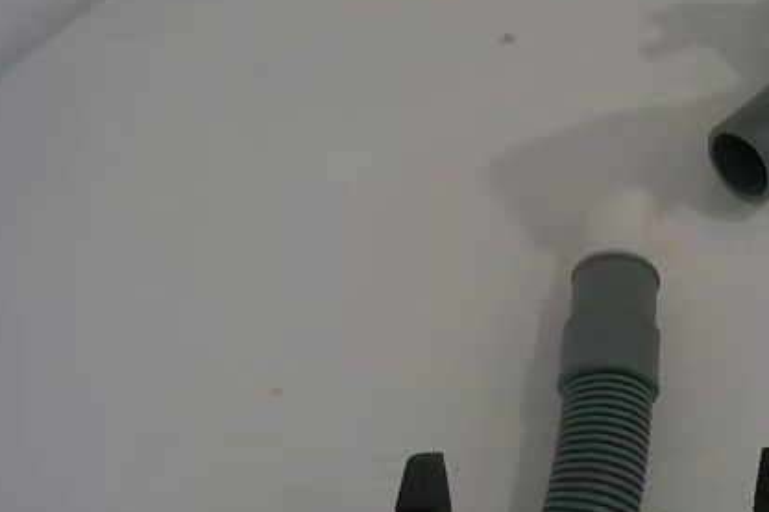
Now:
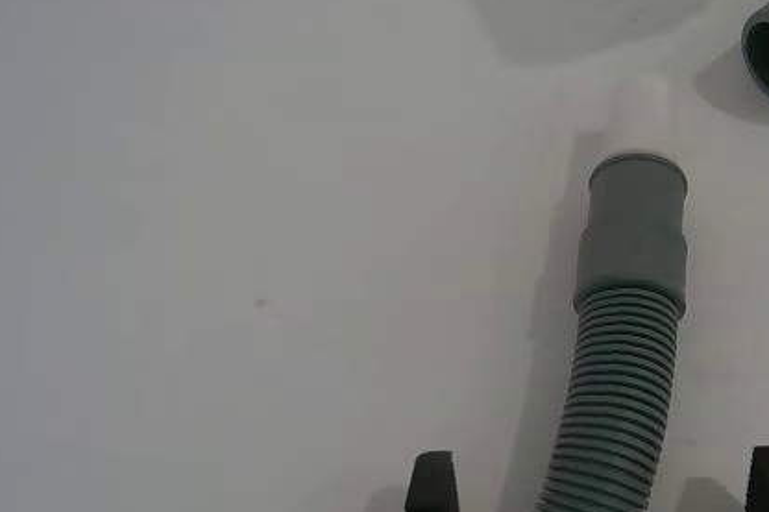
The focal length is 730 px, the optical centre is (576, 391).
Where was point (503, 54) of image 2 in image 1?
[495, 170]
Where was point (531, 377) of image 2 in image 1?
[520, 457]
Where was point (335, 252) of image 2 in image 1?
[343, 349]
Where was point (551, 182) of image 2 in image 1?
[538, 280]
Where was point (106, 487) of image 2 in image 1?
out of view
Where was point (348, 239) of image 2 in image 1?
[355, 337]
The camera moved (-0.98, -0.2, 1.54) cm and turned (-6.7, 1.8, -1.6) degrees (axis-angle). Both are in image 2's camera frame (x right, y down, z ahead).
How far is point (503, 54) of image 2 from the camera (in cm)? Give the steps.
Same point in image 1: (495, 170)
Lens distortion: small
Corrected for the turn = (495, 170) rotated by (6.7, -1.8, 1.6) degrees = (475, 69)
Parallax in x = 475 - 503 = -28 px
Pixels from centre = 475 - 576 = -101 px
Depth = (focal length × move right - pixels from centre × move ahead) / parallax = (730 × (-0.98) - (-101) × 1.54) / (-28) = (-715.4 - (-155.54)) / (-28) = -559.86 / (-28) = 20.0 cm
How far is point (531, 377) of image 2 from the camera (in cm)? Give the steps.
Same point in image 1: (520, 457)
Lens distortion: small
Corrected for the turn = (520, 457) rotated by (6.7, -1.8, 1.6) degrees = (496, 370)
Parallax in x = 496 - 531 = -35 px
Pixels from centre = 496 - 576 = -80 px
Depth = (focal length × move right - pixels from centre × move ahead) / parallax = (730 × (-0.98) - (-80) × 1.54) / (-35) = (-715.4 - (-123.2)) / (-35) = -592.2 / (-35) = 16.9 cm
